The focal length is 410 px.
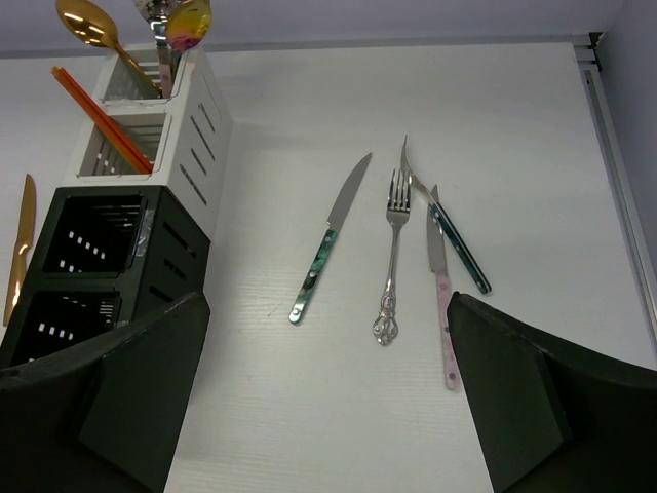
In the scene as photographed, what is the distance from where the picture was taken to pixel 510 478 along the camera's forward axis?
98 mm

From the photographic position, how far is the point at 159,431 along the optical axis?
0.355ft

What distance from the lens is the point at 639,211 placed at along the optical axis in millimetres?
466

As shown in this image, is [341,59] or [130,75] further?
[341,59]

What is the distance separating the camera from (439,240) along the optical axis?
0.455m

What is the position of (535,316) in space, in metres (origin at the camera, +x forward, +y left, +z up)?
(0.412, -0.216, -0.074)

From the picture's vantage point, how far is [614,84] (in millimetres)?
541

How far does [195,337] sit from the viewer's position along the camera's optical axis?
13.6 cm

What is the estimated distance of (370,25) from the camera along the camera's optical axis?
0.595 m

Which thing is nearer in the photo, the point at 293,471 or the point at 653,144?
the point at 293,471

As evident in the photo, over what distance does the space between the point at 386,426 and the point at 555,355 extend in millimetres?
336

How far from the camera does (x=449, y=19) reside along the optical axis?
577 mm

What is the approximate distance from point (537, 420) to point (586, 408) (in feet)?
0.062

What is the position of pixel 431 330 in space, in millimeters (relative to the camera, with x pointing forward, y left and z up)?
(416, -110, -88)

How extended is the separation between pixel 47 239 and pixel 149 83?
218 mm

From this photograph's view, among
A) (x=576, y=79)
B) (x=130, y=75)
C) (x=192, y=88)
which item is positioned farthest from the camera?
(x=576, y=79)

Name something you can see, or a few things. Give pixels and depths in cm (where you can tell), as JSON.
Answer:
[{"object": "teal-handled knife", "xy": [326, 241], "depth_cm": 46.2}, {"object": "pink-handled knife", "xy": [441, 298]}, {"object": "fork", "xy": [398, 217], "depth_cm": 47.1}]

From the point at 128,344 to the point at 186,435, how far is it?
35.8 cm
